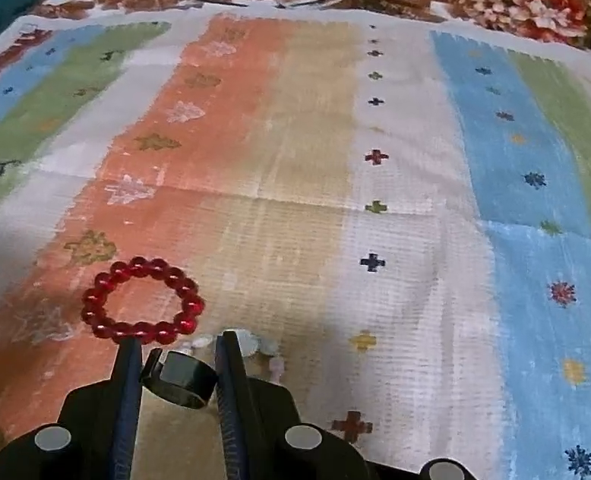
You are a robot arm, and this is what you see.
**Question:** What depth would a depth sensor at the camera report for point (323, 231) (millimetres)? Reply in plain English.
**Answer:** About 323 mm.

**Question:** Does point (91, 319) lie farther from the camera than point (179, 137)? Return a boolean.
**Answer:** False

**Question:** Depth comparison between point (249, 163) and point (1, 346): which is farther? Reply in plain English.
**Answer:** Farther: point (249, 163)

